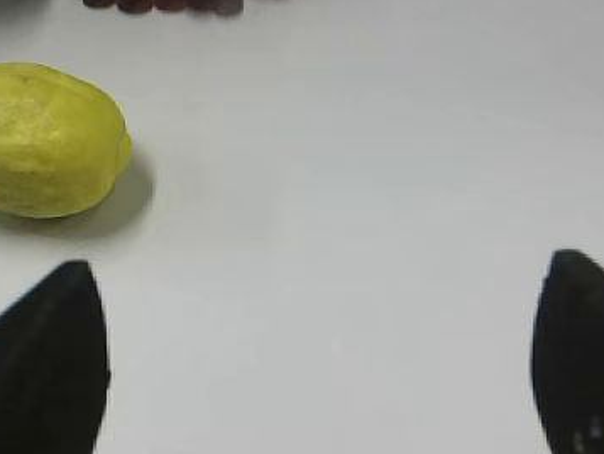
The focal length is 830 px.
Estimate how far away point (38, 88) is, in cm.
33.7
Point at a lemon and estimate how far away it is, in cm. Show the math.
Position in the image: (32, 141)
Edge pixels: (0, 208), (46, 69)
Size in the image = √((46 − 0)² + (208 − 69)²) = 146 px
Real size ≈ 6.0 cm
Depth = focal length × real size / size in the image = 830 × 6.0 / 146 = 34.1 cm
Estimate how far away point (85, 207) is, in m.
0.349
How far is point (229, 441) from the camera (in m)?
0.321
